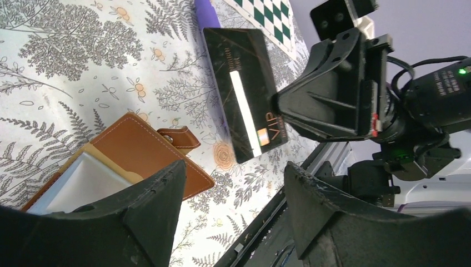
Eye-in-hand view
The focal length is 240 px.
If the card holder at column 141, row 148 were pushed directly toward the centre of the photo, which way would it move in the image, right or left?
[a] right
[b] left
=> a
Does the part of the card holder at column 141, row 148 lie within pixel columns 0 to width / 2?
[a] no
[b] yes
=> b
